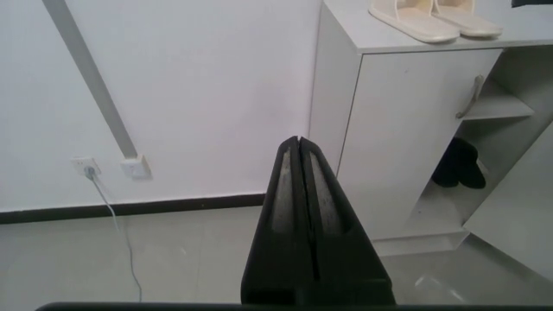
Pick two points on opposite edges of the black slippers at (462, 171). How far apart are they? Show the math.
True size ≈ 13.2 cm
Endpoints: (455, 185), (476, 149)
Apparent size = sqrt((476 - 455)^2 + (185 - 149)^2) = 42 px
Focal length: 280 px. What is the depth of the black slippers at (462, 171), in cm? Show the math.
Distance = focal length * true size / apparent size = 280 * 13.2 / 42 = 88.0 cm
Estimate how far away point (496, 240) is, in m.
0.902
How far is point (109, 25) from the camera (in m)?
0.676
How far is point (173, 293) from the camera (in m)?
0.967
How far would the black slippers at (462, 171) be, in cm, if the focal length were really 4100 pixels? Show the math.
Distance = focal length * true size / apparent size = 4100 * 13.2 / 42 = 1288.6 cm
